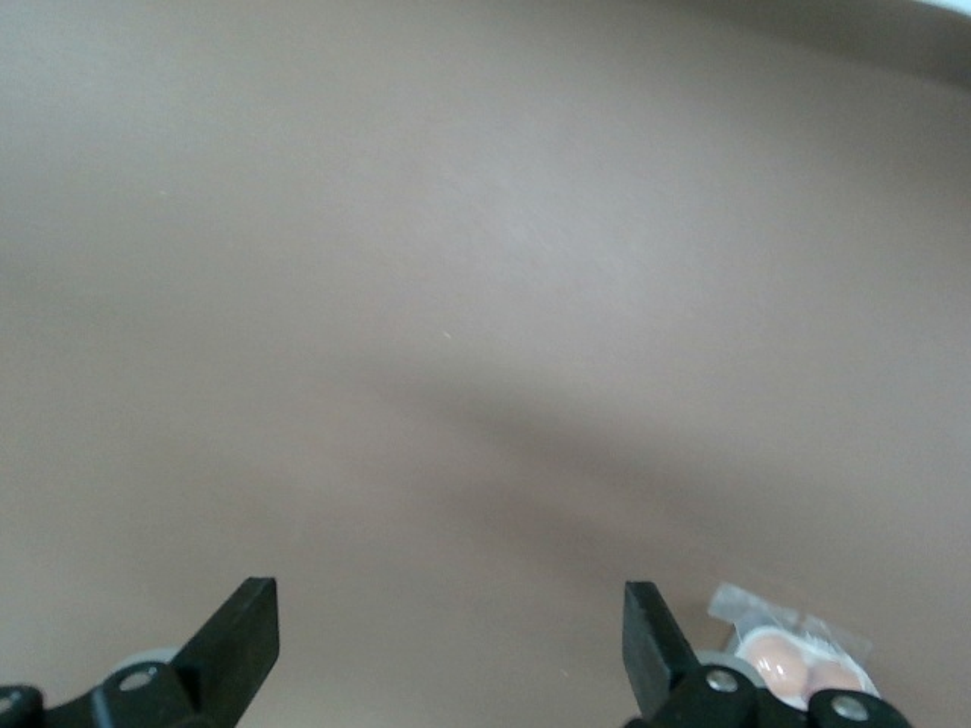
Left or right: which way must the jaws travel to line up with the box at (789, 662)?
right
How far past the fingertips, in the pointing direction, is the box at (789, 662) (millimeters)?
263 mm
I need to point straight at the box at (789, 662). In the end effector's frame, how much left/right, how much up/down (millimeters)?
right: 237 mm; down: 183 mm
